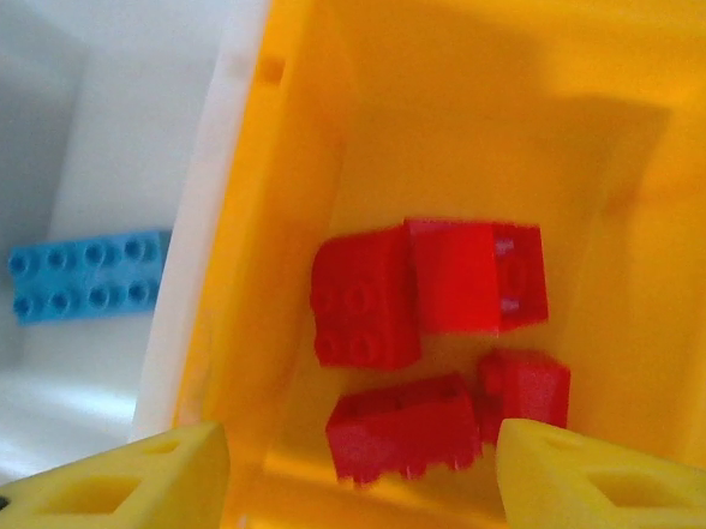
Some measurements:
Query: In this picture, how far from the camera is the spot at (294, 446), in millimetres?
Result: Close to 184 mm.
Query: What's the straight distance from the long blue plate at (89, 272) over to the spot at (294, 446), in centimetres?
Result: 10.3 cm or so.
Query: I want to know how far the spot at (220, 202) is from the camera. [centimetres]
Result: I'd estimate 11.2 cm.
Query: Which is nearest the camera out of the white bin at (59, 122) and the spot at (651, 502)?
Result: The spot at (651, 502) is nearer.
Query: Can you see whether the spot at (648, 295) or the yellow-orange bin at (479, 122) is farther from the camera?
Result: I think the yellow-orange bin at (479, 122).
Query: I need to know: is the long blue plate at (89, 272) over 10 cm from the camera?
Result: Yep
